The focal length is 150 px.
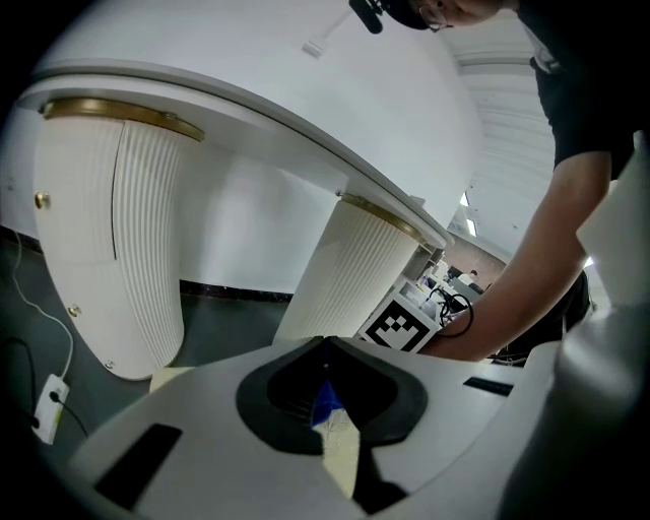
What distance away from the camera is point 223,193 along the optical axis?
1.721ft

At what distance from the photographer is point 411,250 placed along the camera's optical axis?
14.96 inches

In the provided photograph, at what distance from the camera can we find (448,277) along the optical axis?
3.058 metres

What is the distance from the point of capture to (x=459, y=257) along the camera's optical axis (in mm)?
3740

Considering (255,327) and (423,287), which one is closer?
(255,327)

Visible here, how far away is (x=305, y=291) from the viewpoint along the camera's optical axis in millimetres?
482

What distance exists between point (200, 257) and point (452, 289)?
3658 millimetres

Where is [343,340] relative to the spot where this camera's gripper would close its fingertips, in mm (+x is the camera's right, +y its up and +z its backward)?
(6, 0, 12)

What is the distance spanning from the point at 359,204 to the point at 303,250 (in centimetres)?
51.4

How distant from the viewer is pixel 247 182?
544 millimetres

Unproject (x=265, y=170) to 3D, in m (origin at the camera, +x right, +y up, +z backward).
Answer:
(-0.237, 0.379, -0.549)

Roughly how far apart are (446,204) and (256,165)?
162.2 centimetres

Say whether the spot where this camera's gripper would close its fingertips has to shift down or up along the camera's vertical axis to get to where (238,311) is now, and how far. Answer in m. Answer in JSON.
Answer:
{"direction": "down", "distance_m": 0.207}

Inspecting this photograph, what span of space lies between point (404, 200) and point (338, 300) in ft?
0.983

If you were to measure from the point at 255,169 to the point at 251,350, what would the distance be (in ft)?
2.547

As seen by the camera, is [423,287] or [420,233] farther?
[423,287]

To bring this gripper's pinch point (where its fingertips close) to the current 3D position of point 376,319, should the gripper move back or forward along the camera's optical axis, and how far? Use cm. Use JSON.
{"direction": "forward", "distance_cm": 5.2}

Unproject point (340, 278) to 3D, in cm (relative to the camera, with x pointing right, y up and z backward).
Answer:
(4.5, -4.3, -40.5)

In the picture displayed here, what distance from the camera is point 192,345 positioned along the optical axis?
1.519 ft

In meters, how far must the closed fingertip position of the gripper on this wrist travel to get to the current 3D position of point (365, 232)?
0.292

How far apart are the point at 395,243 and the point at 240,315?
790 mm

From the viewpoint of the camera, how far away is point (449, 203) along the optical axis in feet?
4.013

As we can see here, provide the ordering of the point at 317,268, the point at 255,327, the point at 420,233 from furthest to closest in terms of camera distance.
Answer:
the point at 255,327 > the point at 317,268 > the point at 420,233

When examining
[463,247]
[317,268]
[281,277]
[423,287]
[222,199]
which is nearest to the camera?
[317,268]

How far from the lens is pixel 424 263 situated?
1.256m

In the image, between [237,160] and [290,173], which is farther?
[290,173]

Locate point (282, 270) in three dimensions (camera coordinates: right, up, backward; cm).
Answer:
(-22.8, -4.4, -83.9)
